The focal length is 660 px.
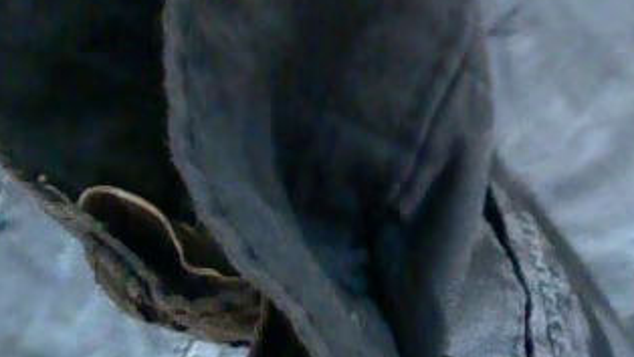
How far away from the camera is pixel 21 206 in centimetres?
16.3

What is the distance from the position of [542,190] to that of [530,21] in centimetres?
5.6

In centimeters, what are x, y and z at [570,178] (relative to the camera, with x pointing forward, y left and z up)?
(21.6, -8.7, 0.0)

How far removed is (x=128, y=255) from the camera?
0.494ft

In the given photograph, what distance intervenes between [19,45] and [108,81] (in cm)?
1.9

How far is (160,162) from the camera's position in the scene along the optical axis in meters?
0.157

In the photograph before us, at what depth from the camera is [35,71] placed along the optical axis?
0.154 metres

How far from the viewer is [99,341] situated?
0.176 m

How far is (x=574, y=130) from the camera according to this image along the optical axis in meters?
0.212

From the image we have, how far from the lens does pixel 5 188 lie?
0.527 feet

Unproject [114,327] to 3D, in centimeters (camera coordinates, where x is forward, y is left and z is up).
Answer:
(17.6, 5.1, -3.8)

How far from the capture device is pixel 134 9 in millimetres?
157

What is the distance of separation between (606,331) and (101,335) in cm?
16.7

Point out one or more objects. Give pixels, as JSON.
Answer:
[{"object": "blue cloth", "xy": [342, 200]}]

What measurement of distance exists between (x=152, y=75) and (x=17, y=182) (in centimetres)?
3.8
